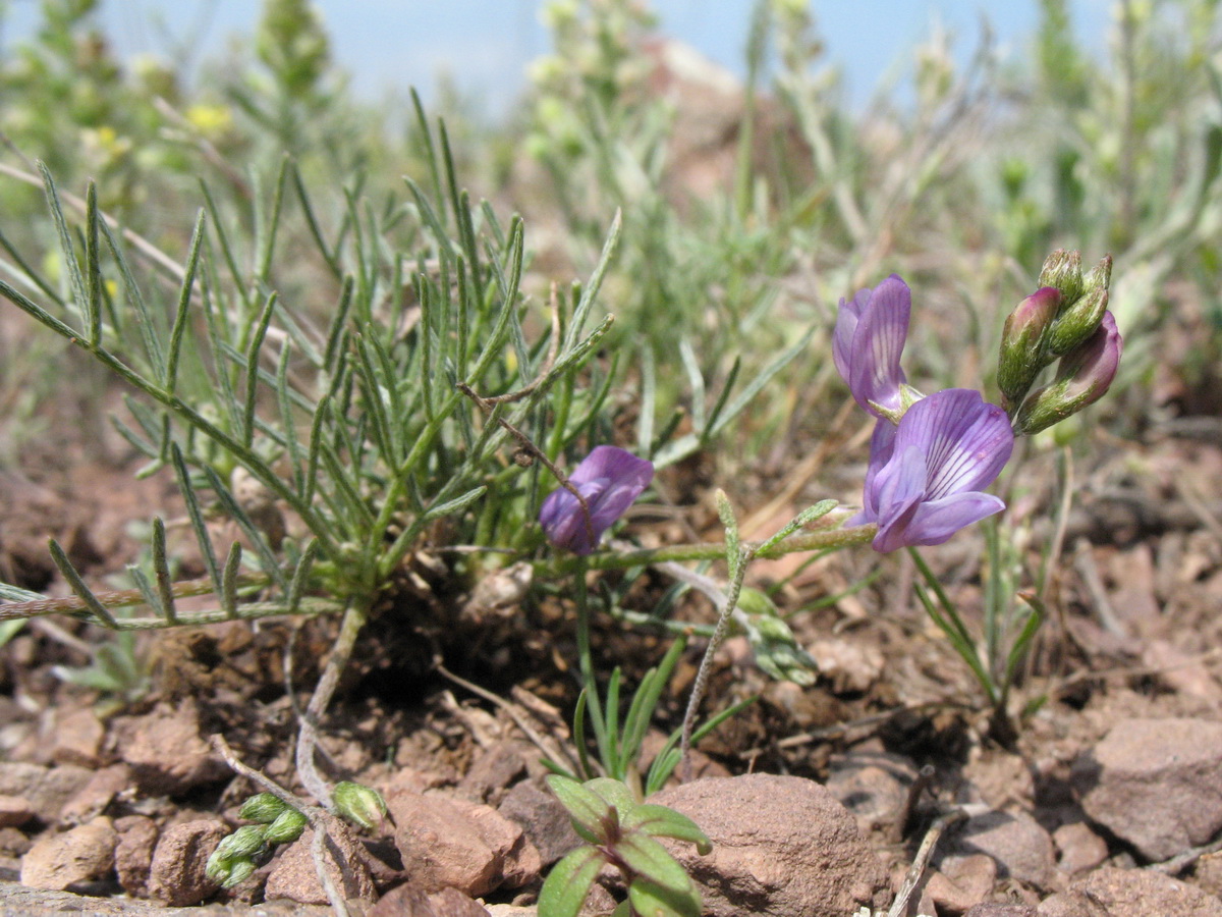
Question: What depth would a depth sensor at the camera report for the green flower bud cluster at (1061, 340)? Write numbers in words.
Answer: six inches

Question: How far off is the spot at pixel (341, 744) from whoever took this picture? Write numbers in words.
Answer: seven inches

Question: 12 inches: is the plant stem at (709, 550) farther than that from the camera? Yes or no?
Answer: no

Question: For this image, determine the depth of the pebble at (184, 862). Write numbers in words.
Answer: six inches

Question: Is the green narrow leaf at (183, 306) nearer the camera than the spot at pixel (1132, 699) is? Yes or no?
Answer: yes

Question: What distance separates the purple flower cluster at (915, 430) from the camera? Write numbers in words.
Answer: six inches

